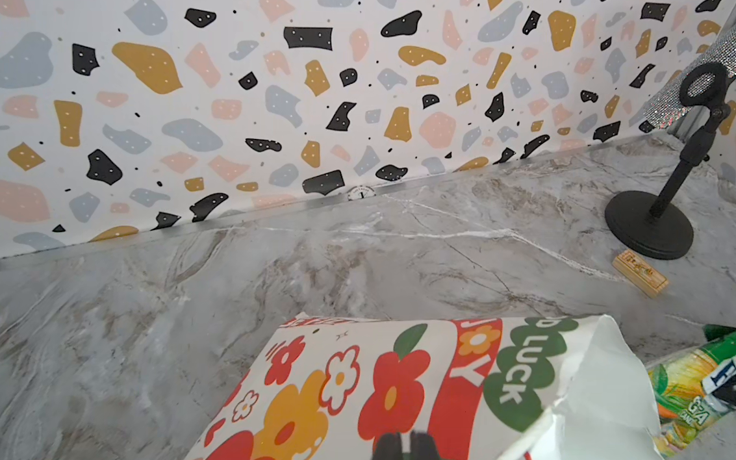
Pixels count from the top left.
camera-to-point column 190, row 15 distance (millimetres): 430
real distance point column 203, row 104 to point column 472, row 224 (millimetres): 350
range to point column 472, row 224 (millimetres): 571
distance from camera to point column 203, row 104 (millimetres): 493
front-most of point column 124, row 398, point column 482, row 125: point column 124, row 398
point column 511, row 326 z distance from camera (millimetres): 163
